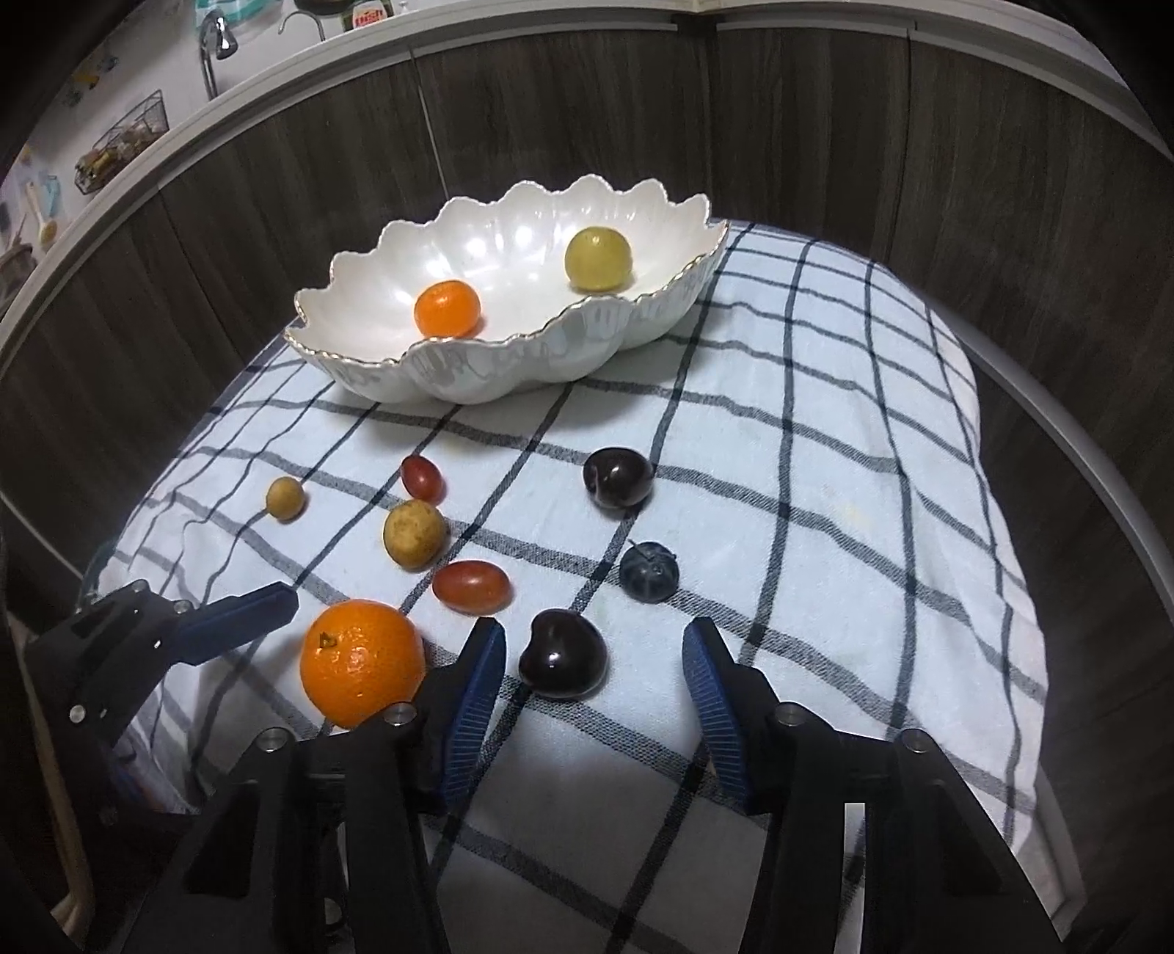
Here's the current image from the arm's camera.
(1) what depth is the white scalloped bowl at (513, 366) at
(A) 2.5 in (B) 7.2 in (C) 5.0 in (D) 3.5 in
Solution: B
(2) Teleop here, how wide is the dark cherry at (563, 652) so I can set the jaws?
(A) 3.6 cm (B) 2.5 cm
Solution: B
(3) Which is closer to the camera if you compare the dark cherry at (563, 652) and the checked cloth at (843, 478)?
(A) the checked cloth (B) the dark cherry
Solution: B
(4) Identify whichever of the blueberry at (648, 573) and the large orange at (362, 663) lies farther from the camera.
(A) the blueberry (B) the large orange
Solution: A
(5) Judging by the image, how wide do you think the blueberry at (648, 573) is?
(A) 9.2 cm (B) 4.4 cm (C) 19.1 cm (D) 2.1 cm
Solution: D
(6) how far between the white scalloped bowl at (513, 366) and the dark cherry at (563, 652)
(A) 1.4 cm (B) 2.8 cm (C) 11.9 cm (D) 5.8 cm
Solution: C
